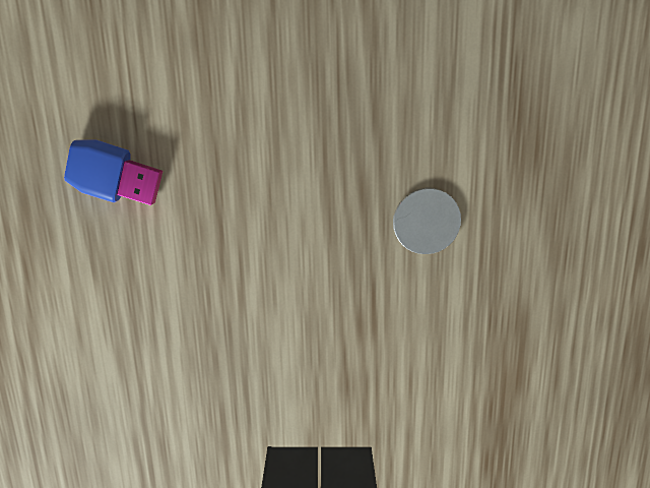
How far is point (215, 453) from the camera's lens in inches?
8.13

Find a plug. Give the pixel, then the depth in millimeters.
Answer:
(110, 173), 166 millimeters

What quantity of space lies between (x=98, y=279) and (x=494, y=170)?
14.8cm

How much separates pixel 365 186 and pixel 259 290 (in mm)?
55

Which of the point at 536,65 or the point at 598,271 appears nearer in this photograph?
the point at 536,65

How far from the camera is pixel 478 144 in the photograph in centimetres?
17.3

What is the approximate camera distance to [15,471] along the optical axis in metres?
0.207

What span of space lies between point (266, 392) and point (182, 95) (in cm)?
11.6

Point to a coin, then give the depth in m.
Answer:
[427,221], 0.178 m

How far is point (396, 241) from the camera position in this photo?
0.598ft

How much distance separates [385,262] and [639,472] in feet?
0.475

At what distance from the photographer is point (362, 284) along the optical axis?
187mm

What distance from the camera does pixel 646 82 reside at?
0.168 m

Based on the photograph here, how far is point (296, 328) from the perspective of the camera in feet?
0.627

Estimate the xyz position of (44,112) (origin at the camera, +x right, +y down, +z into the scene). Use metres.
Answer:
(-0.094, -0.044, 0.168)

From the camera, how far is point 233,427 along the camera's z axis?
203 millimetres

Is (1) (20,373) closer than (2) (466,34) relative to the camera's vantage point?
No

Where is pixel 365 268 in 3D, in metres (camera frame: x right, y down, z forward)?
(0.015, 0.009, 0.185)

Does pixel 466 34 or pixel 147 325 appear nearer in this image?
pixel 466 34
